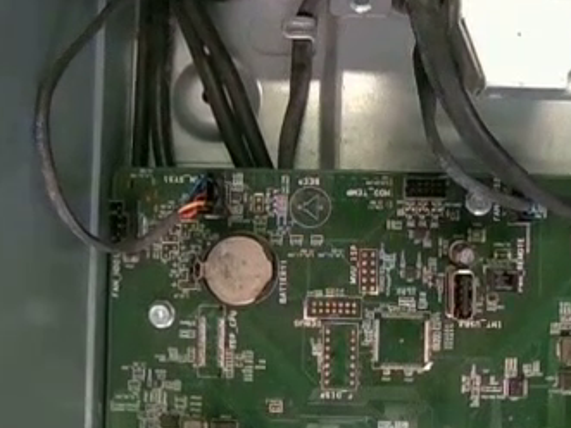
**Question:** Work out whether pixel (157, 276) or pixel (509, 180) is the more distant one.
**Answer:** pixel (157, 276)

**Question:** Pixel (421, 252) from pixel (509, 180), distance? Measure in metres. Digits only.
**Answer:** 0.051

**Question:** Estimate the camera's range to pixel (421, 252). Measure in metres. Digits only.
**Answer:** 0.203

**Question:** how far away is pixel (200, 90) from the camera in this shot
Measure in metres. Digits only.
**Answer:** 0.227

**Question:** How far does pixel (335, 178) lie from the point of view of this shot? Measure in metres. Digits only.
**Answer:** 0.207

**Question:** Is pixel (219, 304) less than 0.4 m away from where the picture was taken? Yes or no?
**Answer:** yes

